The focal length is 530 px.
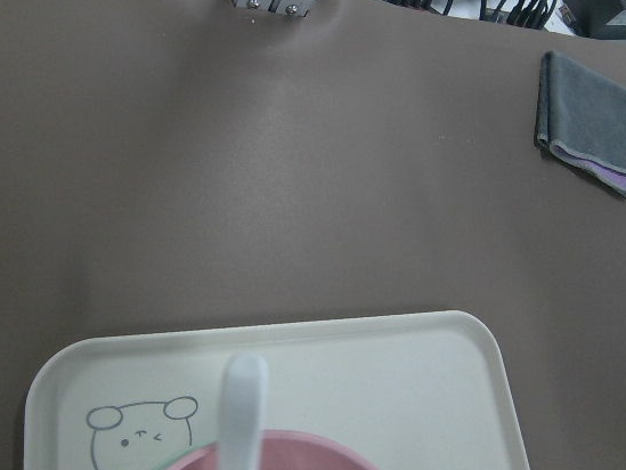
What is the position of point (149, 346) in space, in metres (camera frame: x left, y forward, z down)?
(0.099, 0.321, 0.068)

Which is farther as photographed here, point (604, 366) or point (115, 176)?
point (604, 366)

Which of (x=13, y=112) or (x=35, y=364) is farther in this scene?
(x=13, y=112)

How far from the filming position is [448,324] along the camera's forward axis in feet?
1.34

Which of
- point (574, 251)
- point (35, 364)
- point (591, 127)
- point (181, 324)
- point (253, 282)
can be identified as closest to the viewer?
point (35, 364)

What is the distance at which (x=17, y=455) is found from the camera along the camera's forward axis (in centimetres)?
27.9

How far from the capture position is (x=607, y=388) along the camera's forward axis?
0.45 m

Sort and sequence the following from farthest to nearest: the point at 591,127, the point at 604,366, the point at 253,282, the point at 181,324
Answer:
the point at 591,127 → the point at 604,366 → the point at 253,282 → the point at 181,324

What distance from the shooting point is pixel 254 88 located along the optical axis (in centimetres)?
42.4

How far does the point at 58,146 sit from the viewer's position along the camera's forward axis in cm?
34.7

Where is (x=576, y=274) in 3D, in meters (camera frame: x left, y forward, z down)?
(-0.236, 0.486, 0.035)

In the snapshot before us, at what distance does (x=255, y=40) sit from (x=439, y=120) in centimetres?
18.1

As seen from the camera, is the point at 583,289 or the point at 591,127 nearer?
the point at 583,289

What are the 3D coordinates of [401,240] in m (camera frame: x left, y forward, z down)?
(-0.071, 0.427, 0.004)

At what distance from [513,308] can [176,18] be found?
0.36m

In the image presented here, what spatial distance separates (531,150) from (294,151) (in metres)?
0.25

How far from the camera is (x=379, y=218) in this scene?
42.6 centimetres

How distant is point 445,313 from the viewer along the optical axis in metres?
0.41

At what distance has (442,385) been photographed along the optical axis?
391 mm

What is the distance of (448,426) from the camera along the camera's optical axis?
381 millimetres

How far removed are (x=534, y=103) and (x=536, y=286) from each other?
20.4 centimetres

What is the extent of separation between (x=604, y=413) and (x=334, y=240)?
10.42 inches

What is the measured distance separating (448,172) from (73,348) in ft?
1.09
